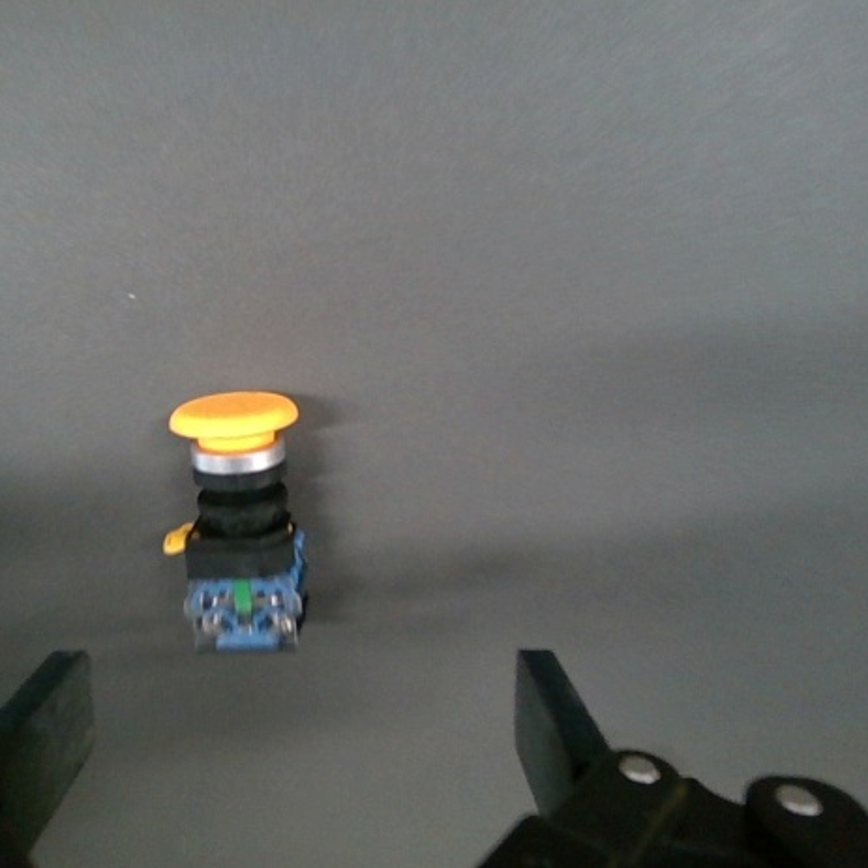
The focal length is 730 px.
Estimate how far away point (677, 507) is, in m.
0.243
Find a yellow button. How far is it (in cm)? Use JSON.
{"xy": [229, 422], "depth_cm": 21.4}
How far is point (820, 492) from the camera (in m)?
0.240
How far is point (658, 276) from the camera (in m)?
0.229
